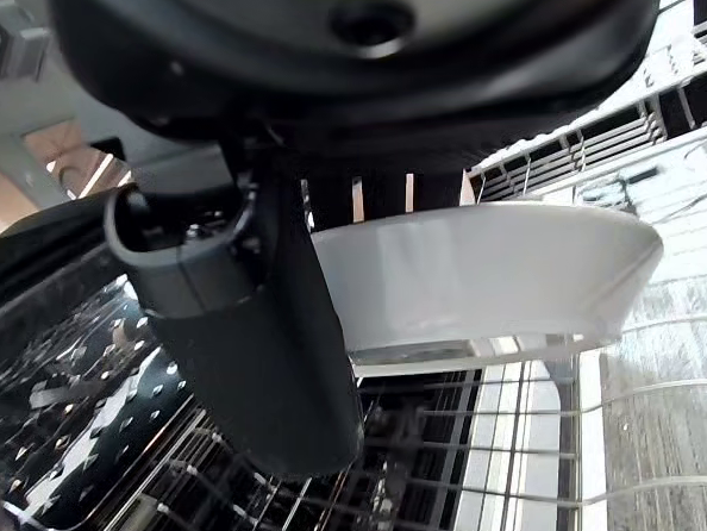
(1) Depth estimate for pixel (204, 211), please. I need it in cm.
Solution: The range from the camera to pixel (204, 211) is 6.0 cm.
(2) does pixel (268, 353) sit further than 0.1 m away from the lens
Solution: no
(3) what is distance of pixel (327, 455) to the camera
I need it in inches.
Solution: The z-distance from the camera to pixel (327, 455) is 3.3 in.
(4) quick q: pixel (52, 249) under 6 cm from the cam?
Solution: no
